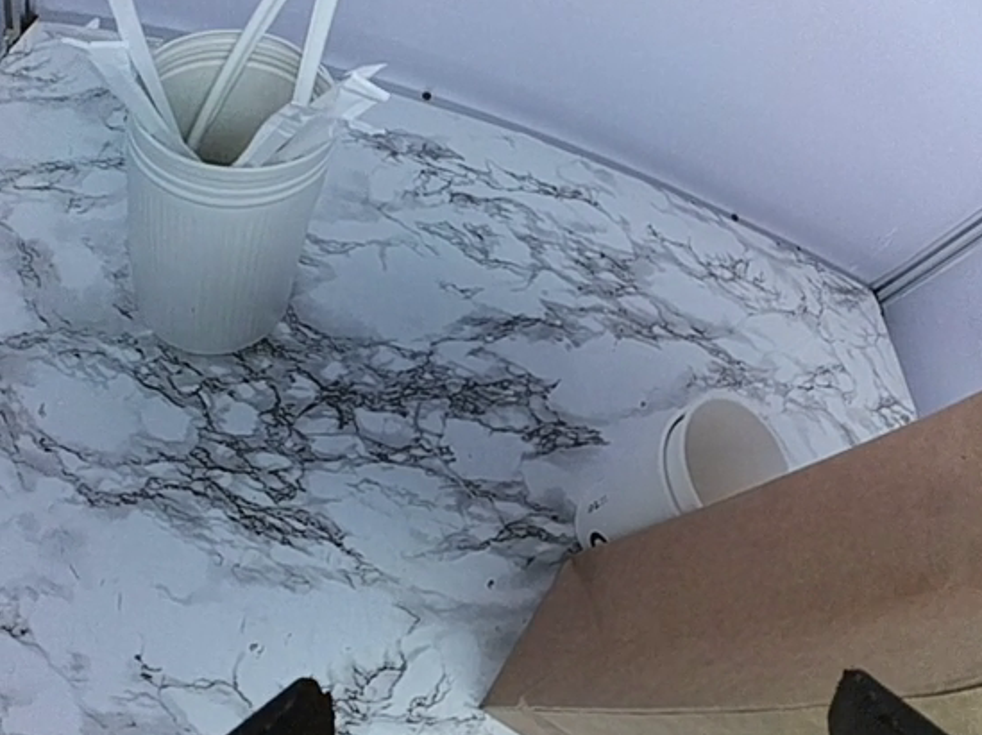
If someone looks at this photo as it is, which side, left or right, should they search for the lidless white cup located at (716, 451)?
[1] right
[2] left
1
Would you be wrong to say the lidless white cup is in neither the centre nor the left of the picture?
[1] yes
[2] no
2
